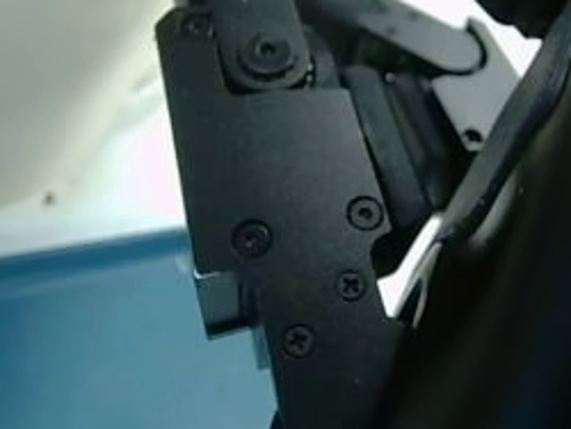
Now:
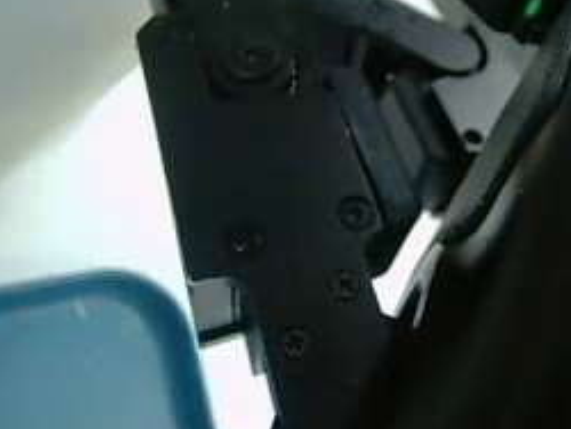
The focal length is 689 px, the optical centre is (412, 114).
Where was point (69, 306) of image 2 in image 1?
[171, 262]
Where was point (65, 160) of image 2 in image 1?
[155, 131]
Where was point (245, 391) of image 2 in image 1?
hidden
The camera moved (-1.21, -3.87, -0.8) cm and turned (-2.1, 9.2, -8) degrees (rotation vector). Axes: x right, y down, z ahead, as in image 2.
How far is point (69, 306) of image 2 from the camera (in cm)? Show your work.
Same point in image 1: (171, 262)
Lens distortion: small
Without the rotation = (171, 262) rotated by (2.1, -9.2, 8) degrees = (22, 201)
Shift in y = 201 - 306 = -105 px
Pixels from centre = 201 - 114 = 87 px
Depth = (focal length * move down - pixels from centre * move ahead) / shift = (689 * (-3.87) - 87 * (-0.8)) / (-105) = (-2666.43 - (-69.6)) / (-105) = -2596.83 / (-105) = 24.7 cm
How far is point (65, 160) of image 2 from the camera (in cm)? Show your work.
Same point in image 1: (155, 131)
Lens distortion: small
Without the rotation = (155, 131) rotated by (2.1, -9.2, 8) degrees = (22, 59)
Shift in y = 59 - 160 = -101 px
Pixels from centre = 59 - 114 = -55 px
Depth = (focal length * move down - pixels from centre * move ahead) / shift = (689 * (-3.87) - (-55) * (-0.8)) / (-101) = (-2666.43 - 44) / (-101) = -2710.43 / (-101) = 26.8 cm
